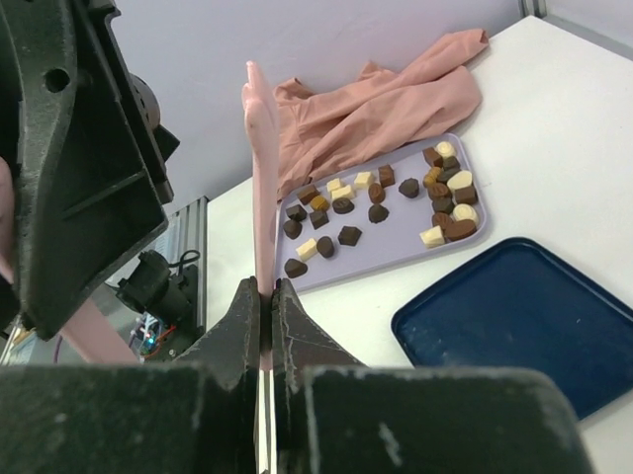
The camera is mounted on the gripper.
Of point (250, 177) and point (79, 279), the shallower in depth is point (79, 279).
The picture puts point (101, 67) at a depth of 14.5 cm.
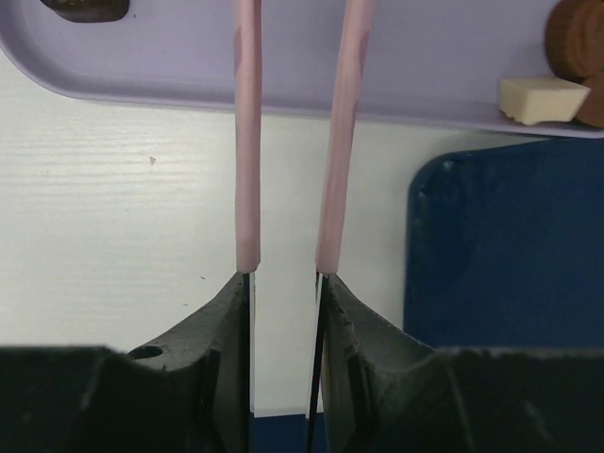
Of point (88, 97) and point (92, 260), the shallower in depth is point (88, 97).
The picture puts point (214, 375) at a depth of 6.6 cm.
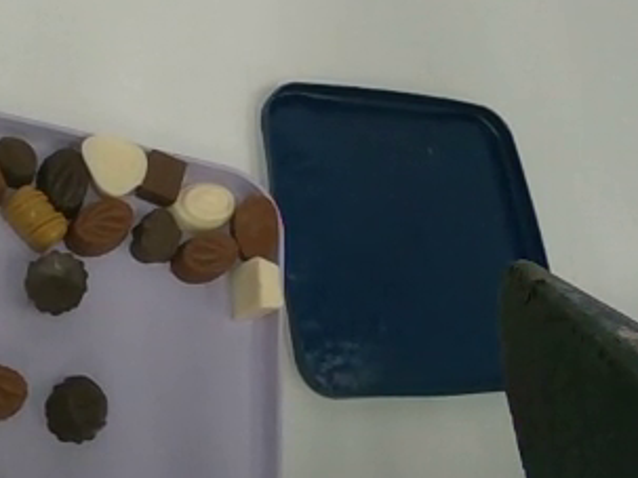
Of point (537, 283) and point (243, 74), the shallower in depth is point (537, 283).
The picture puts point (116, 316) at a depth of 44.1 cm.
